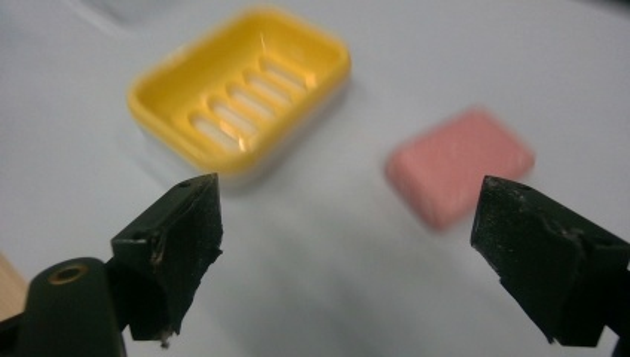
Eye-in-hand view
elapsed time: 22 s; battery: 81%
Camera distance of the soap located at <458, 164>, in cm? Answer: 18.1
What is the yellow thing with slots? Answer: It looks like a plastic soap dish.
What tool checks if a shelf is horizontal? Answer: A spirit level
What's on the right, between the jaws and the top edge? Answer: A pink block, like a bar of soap
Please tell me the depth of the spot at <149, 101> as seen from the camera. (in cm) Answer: 19.8
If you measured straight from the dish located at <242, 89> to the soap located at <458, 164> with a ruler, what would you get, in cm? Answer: 15.0
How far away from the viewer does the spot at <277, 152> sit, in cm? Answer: 21.3
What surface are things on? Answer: They are on a plain, pale grey or white surface.
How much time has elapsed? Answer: 22 seconds have elapsed.
